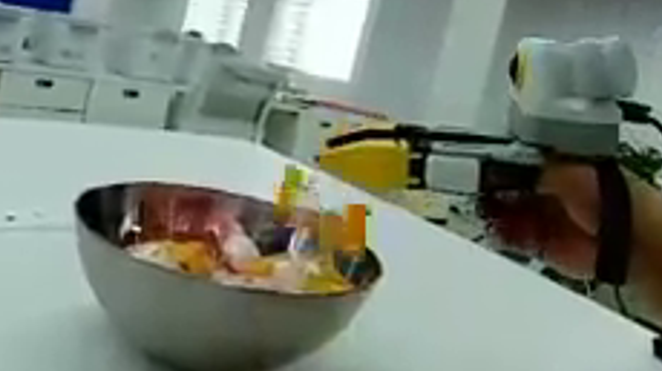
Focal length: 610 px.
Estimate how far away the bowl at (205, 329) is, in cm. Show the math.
Actual span ≈ 15.6 cm
Edges: (82, 256), (355, 315)
Span in the image = √((355 - 82)² + (315 - 256)²) = 279 px
Distance from the camera = focal length × actual span / span in the image = 610 × 15.6 / 279 = 34.1 cm
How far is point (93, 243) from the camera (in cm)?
31.6
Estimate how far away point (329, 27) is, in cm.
559.9
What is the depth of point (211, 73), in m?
2.746
